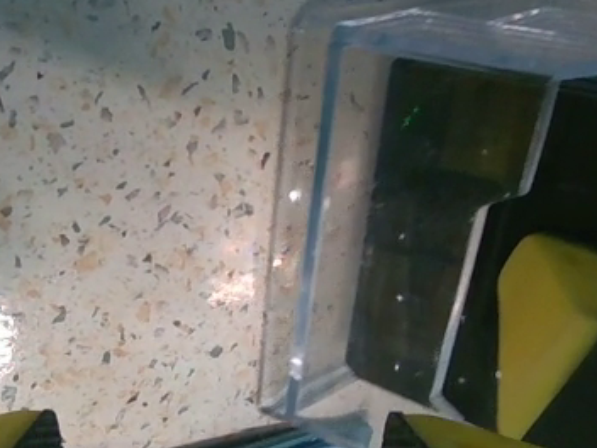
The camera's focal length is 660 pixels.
**Question:** Work out how far the surface at (5, 364) is from the camera's viewpoint. Report lengths in inches.
**Answer:** 4.6

**Question:** How far off is the surface at (285, 436) from the surface at (448, 17)? Report lengths in inches.
**Answer:** 4.7

**Question:** Tell me the distance between the camera and the surface at (285, 436). Report lengths in inches.
**Answer:** 7.4

**Question:** Would you say the surface at (212, 255) lies more than 4 inches from where the camera is? (Y/N)
**Answer:** Y

**Question:** Less than 5 inches from the camera: is that where the surface at (448, 17) is? (Y/N)
**Answer:** N

**Question:** Estimate, in the real 3D scene, the distance from the surface at (267, 155) to the surface at (212, 255). Report lengths in inches.
**Answer:** 1.0

**Question:** Give me the range from the camera to the surface at (267, 155). Report lengths in inches.
**Answer:** 5.6

**Question:** Checking: how far is the surface at (516, 413) from my camera right now? Report lengths in inches.
**Answer:** 4.8

